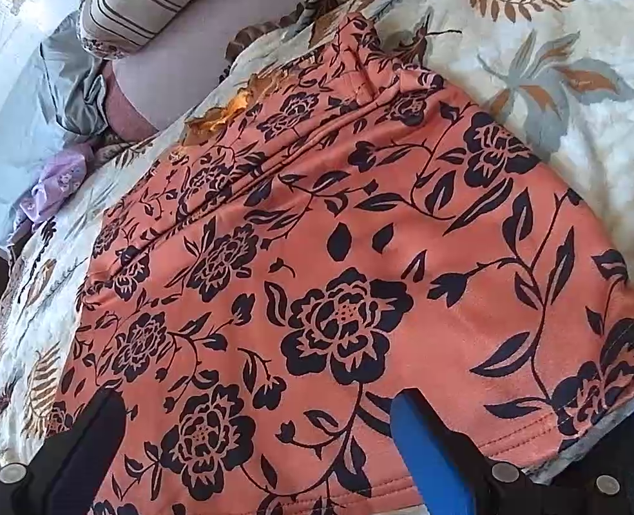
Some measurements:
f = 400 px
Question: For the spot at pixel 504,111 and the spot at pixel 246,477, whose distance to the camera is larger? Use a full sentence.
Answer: Measured from the camera, the farther of the spot at pixel 504,111 and the spot at pixel 246,477 is the spot at pixel 504,111.

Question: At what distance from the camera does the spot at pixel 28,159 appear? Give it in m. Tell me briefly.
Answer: The spot at pixel 28,159 sits 0.774 m from the camera.

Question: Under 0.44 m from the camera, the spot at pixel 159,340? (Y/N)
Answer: Y

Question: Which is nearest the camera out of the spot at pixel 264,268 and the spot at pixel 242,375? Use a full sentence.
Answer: Out of the spot at pixel 264,268 and the spot at pixel 242,375, closest to the camera is the spot at pixel 242,375.

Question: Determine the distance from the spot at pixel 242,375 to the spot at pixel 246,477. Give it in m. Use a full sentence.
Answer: The straight-line distance between the spot at pixel 242,375 and the spot at pixel 246,477 is 0.064 m.

